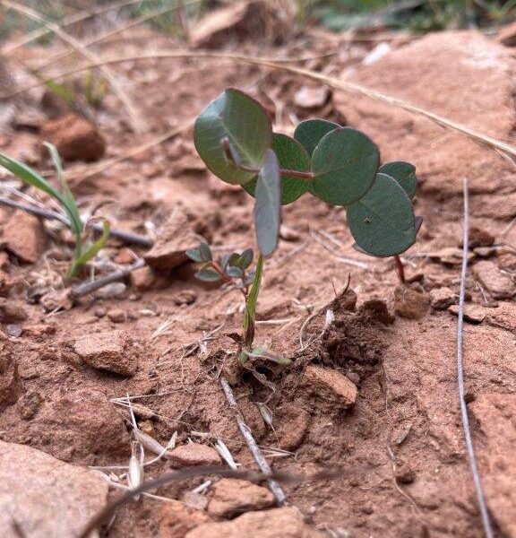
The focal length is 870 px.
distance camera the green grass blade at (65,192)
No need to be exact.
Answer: 38 centimeters
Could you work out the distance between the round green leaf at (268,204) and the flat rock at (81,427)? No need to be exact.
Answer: 10 centimeters
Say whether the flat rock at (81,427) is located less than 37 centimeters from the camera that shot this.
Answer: yep
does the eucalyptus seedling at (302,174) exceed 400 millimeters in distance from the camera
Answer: nope
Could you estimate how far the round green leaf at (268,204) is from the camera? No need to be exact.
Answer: 26 centimeters
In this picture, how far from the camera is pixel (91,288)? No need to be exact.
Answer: 38 centimeters
